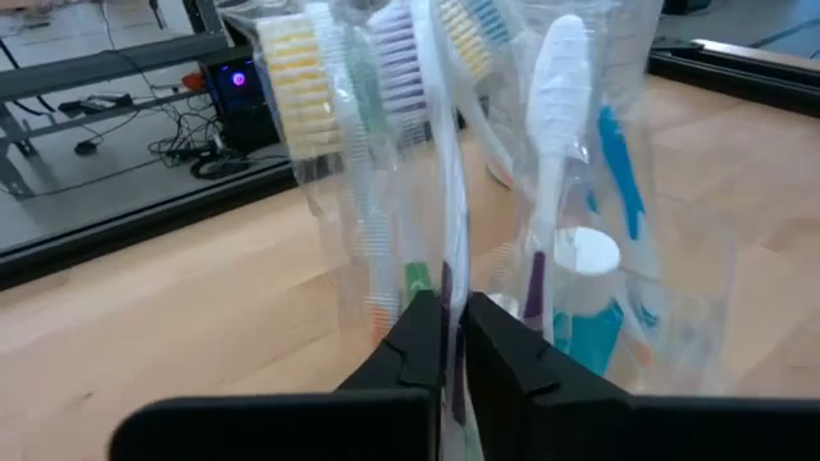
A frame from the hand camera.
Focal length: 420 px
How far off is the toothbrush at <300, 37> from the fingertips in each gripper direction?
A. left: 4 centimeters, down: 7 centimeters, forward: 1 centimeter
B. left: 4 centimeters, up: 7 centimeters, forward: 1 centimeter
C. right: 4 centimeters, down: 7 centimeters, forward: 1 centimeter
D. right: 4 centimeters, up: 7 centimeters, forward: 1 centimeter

B

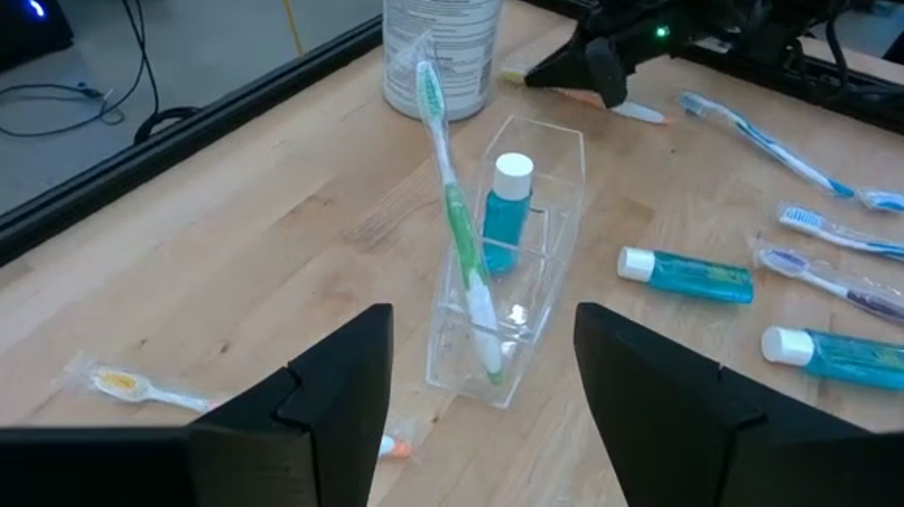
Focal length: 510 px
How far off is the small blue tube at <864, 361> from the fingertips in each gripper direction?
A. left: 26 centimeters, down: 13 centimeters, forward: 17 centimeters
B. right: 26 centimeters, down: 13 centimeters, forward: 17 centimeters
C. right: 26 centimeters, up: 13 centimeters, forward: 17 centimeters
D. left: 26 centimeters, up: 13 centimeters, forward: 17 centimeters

B

